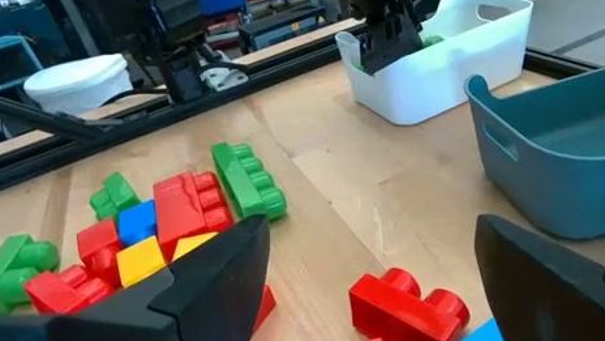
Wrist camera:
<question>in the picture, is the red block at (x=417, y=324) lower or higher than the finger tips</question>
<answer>lower</answer>
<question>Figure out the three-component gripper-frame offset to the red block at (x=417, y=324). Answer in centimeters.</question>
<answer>right by 3 cm, down by 10 cm and forward by 8 cm</answer>
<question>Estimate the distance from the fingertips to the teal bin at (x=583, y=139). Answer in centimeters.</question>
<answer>about 34 cm</answer>
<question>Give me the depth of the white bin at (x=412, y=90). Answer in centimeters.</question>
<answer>about 42 cm</answer>
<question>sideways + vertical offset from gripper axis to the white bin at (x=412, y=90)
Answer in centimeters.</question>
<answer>right by 7 cm and down by 3 cm</answer>
